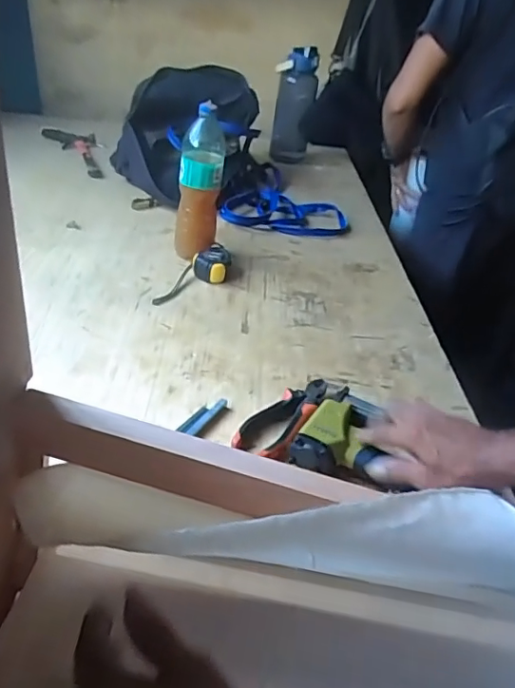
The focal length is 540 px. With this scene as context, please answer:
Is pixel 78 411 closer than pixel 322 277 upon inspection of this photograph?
Yes

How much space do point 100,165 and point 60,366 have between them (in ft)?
2.882

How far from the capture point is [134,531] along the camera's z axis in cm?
39.7

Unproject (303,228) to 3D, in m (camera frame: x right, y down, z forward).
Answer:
(0.103, -0.262, 1.220)

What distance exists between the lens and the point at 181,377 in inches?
29.58

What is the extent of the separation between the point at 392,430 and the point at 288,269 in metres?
0.533

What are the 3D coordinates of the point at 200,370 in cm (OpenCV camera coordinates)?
(-8.4, 3.7, 77.1)

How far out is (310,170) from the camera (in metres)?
1.606

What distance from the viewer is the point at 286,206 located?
1.320m

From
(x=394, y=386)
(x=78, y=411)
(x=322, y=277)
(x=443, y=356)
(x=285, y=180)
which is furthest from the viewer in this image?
(x=285, y=180)

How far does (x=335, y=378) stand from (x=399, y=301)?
29.5 centimetres

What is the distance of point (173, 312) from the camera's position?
88.9 centimetres

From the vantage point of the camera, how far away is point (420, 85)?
1151 millimetres

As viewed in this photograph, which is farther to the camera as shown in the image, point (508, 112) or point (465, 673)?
point (508, 112)

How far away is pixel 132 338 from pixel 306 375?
0.268m

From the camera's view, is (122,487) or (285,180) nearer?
(122,487)

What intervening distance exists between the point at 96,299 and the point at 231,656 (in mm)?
622

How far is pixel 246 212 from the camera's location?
4.203 ft

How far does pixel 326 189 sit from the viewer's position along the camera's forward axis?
1548 mm

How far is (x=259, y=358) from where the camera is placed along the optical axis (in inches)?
32.15

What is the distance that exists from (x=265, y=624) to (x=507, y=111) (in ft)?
3.600

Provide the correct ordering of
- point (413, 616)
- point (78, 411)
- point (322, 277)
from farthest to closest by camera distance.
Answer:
point (322, 277) → point (413, 616) → point (78, 411)

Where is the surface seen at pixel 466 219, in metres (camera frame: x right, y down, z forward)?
(0.449, -0.272, 1.191)
